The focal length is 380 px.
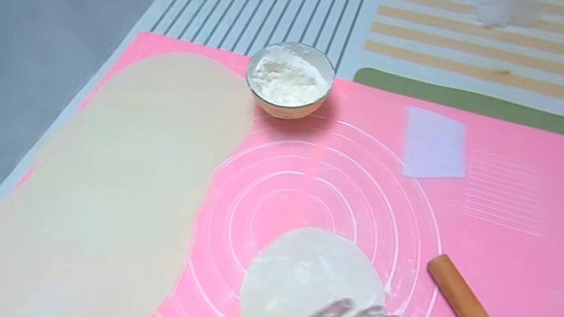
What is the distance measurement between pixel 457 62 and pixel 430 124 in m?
0.185

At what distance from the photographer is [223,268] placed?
0.430 m

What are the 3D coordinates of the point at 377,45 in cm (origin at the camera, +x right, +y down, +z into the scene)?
(16.2, -19.2, 63.8)

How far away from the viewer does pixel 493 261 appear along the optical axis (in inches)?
17.25

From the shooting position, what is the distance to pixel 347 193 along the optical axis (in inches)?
18.87

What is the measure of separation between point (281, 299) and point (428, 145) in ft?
0.924

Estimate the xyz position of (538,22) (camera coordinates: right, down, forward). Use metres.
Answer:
(0.432, -0.229, 0.634)

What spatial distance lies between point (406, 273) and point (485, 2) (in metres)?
0.515

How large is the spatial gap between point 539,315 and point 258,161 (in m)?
0.365

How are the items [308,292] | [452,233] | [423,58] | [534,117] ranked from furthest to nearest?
[423,58]
[534,117]
[452,233]
[308,292]

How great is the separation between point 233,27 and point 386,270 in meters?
0.464

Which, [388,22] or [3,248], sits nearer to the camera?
[3,248]

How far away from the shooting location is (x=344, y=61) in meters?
0.605

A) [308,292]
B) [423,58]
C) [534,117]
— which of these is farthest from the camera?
[423,58]

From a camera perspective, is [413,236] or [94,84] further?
[94,84]

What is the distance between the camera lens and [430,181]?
485mm

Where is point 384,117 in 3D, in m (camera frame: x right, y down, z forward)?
(0.147, -0.059, 0.540)

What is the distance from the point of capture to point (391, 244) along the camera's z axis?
1.467 feet

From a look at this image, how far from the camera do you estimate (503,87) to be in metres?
0.590

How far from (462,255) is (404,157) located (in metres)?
0.141

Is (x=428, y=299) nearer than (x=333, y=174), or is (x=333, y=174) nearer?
(x=428, y=299)

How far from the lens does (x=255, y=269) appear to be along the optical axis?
0.427 meters

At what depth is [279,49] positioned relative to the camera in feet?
1.769
